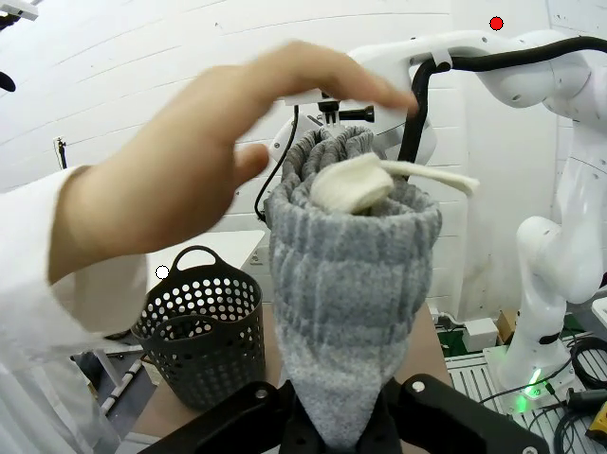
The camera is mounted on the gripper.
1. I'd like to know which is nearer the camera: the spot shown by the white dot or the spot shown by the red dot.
the spot shown by the white dot
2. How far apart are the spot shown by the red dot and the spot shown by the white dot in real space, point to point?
194 cm
